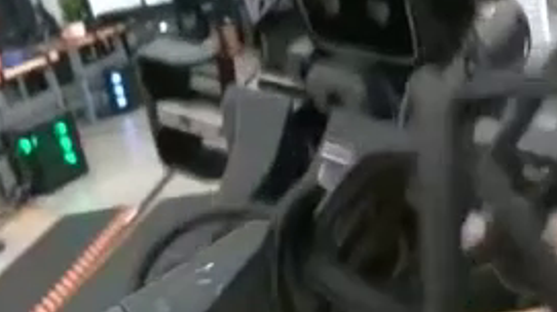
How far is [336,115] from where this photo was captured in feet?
0.72

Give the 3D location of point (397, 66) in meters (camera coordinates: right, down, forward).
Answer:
(0.040, -0.030, 0.221)

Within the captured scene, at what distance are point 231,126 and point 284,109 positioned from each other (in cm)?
2.2

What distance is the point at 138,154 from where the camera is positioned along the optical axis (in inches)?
198.40

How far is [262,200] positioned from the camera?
212mm

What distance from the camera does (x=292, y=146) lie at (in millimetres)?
220

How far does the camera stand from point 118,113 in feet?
19.71

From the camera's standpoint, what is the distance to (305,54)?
23.8 cm

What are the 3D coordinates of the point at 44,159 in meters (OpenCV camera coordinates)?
(-1.564, 0.020, 4.746)

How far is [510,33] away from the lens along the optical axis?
271mm

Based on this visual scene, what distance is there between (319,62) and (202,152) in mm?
68

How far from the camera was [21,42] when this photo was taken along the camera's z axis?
543.5cm

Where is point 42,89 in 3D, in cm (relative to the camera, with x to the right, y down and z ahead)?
(-182.4, -52.4, 547.7)

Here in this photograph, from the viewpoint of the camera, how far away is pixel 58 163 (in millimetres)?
4797
